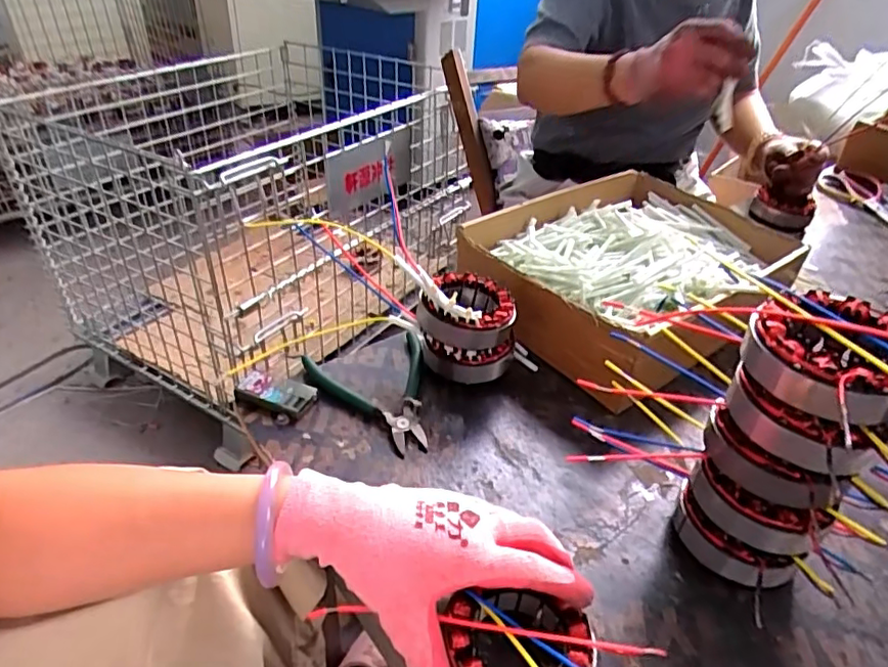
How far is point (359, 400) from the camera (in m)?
0.535
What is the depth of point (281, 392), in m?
0.525
